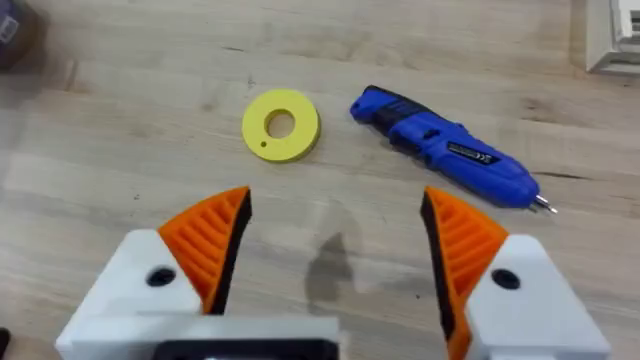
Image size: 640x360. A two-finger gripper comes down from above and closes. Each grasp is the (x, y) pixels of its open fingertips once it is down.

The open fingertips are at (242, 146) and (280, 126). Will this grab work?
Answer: Yes

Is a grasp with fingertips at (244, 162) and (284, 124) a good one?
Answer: Yes

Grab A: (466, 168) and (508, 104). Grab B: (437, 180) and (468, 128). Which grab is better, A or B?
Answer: B

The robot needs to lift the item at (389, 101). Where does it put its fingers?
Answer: [[421, 175], [455, 118]]

